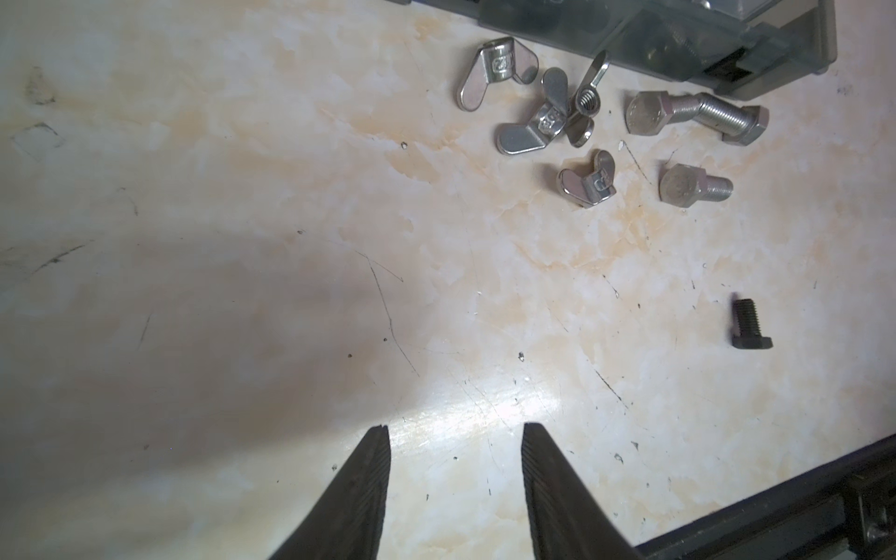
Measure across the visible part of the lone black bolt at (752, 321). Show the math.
True size: about 3.2 cm
Opposite edges: (752, 300), (752, 348)
Size in pixels = 348 - 300 = 48 px
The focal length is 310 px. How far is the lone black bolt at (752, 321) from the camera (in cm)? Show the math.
Depth = focal length * true size / size in pixels = 310 * 3.2 / 48 = 20.7 cm
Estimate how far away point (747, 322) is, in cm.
21.9
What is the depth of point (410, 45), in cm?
16.6
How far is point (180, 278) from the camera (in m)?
0.131
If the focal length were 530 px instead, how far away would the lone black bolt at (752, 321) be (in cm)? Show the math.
Depth = focal length * true size / size in pixels = 530 * 3.2 / 48 = 35.3 cm
